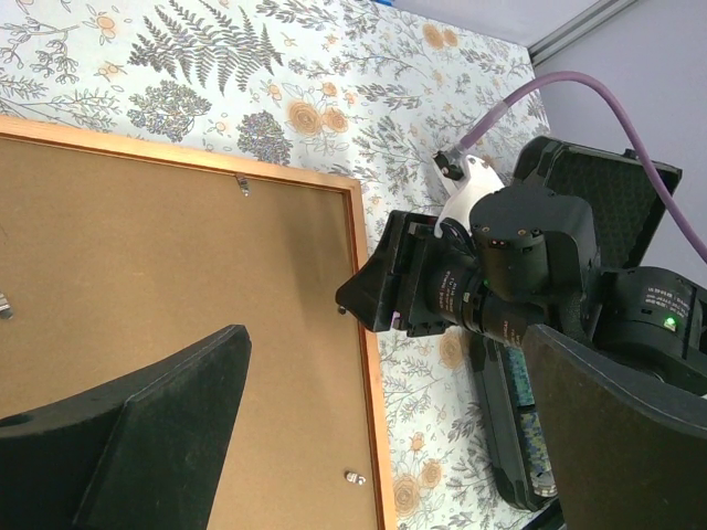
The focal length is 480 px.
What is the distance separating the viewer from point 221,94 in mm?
475

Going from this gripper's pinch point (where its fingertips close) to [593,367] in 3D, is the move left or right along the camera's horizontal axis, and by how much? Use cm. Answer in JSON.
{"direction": "right", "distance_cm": 4.1}

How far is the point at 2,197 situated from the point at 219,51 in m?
0.238

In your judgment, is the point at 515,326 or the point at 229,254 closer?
the point at 515,326

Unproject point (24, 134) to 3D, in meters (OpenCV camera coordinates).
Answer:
(-0.241, -0.097, 0.371)

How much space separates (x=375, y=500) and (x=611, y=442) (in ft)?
1.364

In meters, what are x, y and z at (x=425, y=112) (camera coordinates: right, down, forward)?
(0.099, -0.207, 0.639)

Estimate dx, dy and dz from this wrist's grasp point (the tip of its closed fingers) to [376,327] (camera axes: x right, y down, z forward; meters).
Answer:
(0.008, 0.031, 0.242)

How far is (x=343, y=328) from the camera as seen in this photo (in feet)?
1.573

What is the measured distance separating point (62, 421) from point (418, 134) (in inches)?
23.39

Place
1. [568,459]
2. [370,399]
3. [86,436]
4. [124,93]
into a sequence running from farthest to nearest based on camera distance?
[370,399] → [124,93] → [568,459] → [86,436]

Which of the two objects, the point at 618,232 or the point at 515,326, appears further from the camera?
the point at 618,232

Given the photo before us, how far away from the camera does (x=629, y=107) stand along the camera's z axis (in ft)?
2.507

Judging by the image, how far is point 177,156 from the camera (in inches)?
16.71

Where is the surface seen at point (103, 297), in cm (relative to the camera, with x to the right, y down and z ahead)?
(-18.7, 2.5, 37.2)

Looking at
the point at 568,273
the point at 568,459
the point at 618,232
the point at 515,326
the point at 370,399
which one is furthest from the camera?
the point at 618,232

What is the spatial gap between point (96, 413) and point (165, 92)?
1.395ft

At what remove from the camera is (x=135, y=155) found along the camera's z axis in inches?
16.07

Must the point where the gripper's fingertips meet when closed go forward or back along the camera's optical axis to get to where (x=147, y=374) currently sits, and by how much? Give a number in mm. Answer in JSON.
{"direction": "back", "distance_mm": 47}

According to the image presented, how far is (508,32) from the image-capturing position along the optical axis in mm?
792

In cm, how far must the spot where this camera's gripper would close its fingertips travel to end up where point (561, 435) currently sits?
5.8

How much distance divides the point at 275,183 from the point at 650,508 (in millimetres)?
442

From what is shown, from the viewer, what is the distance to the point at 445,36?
70.5 centimetres

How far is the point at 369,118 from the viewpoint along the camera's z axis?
578 mm

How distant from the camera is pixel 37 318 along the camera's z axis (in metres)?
0.347

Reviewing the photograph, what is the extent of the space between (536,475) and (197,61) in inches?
22.31

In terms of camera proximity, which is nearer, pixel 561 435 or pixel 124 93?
pixel 561 435
